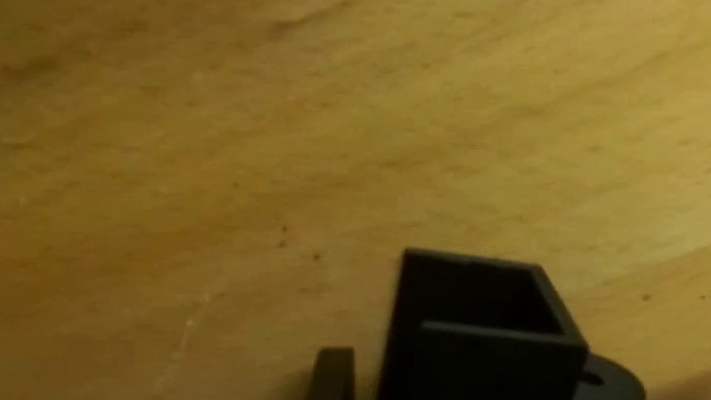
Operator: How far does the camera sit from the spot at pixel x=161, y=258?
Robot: Around 16.0 cm
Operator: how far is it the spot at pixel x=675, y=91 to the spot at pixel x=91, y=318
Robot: Around 13.1 cm
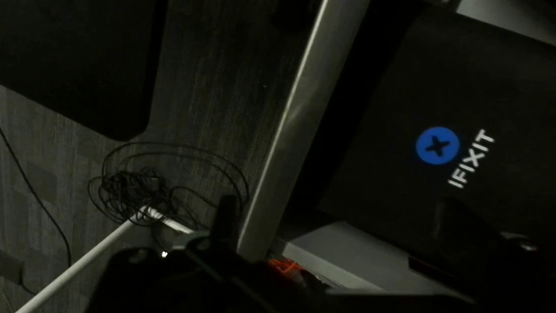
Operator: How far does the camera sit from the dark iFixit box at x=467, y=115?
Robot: Around 19.3 cm
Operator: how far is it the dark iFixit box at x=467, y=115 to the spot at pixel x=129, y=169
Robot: Around 142.0 cm
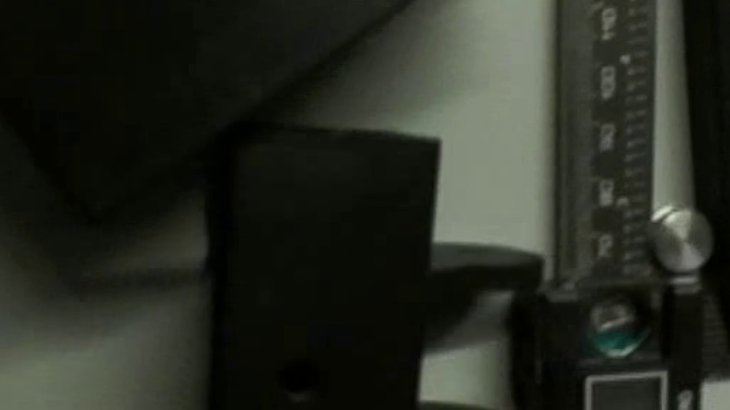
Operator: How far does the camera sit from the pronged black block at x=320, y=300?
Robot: Around 16.9 cm
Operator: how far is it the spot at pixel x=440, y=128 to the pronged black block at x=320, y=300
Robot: Around 4.3 cm
